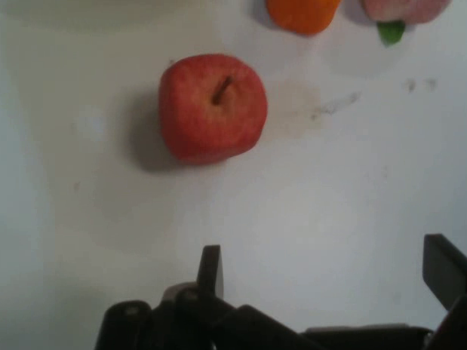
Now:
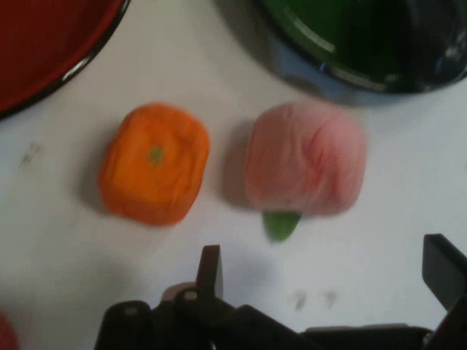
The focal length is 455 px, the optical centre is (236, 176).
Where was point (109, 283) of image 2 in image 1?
[278, 72]
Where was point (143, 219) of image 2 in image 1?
[302, 18]
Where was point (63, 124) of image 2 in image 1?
out of view
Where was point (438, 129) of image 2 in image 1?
out of view
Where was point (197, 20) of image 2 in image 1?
out of view
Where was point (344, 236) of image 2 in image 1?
[433, 41]
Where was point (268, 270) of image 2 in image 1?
[382, 64]
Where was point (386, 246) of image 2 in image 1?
[463, 48]
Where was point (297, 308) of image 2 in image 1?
[406, 91]
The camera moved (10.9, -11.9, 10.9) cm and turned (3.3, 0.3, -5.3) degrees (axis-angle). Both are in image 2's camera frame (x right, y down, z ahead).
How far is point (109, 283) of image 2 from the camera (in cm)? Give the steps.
Match in image 1: (278, 72)
Lens distortion: small
Without the rotation = (278, 72) rotated by (-3.3, -0.3, 5.3) degrees = (283, 103)
Shift in y = 103 − 283 = -180 px
Pixels from centre = 103 − 176 = -73 px
Depth = (focal length × move down − pixels from centre × move ahead) / shift = (455 × (-11.9) − (-73) × 10.9) / (-180) = (-5414.5 − (-795.7)) / (-180) = -4618.8 / (-180) = 25.7 cm
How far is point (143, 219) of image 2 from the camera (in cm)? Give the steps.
Match in image 1: (302, 18)
Lens distortion: small
Without the rotation = (302, 18) rotated by (-3.3, -0.3, 5.3) degrees = (311, 53)
Shift in x = 311 − 143 = 168 px
Pixels from centre = 311 − 236 = 75 px
Depth = (focal length × move right − pixels from centre × move ahead) / shift = (455 × 10.9 − 75 × 10.9) / 168 = (4959.5 − 817.5) / 168 = 4142 / 168 = 24.7 cm
